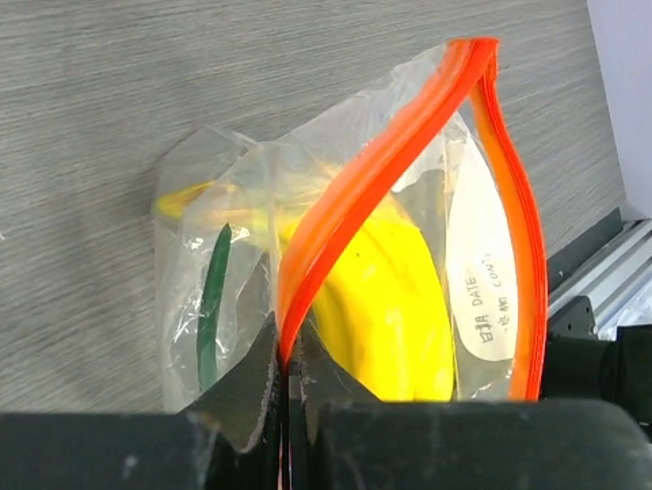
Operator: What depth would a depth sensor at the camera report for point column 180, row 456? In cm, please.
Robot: approx. 3.1 centimeters
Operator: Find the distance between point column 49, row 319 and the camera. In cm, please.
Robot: approx. 24.1 centimeters
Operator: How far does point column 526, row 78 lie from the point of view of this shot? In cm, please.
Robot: approx. 51.2 centimeters
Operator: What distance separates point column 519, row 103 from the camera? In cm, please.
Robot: approx. 50.3 centimeters
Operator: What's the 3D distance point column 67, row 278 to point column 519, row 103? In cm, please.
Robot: approx. 42.3 centimeters
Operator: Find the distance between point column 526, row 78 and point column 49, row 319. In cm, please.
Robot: approx. 46.0 centimeters
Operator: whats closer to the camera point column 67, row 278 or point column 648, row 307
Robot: point column 67, row 278
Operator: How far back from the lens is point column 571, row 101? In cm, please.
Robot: approx. 56.5 centimeters
